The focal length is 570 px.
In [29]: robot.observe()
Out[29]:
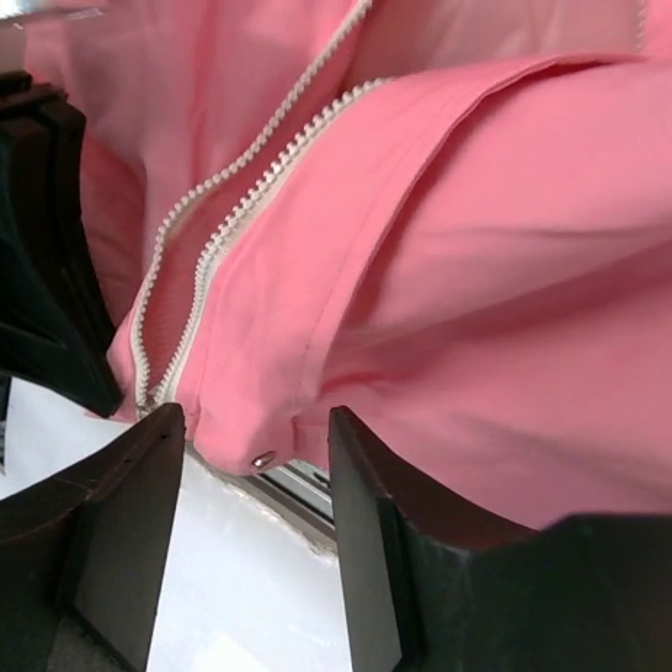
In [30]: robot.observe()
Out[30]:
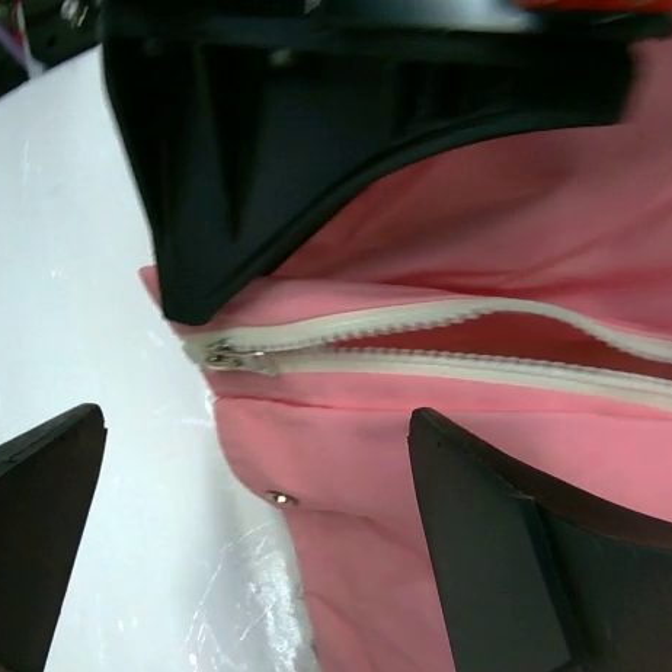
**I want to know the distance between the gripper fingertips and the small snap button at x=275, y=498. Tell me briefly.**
Something like 6.2 centimeters.

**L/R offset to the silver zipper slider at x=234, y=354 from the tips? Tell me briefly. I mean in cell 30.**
0.7 centimeters left.

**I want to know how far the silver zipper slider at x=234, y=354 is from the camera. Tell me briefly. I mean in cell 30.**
Depth: 17.6 centimeters.

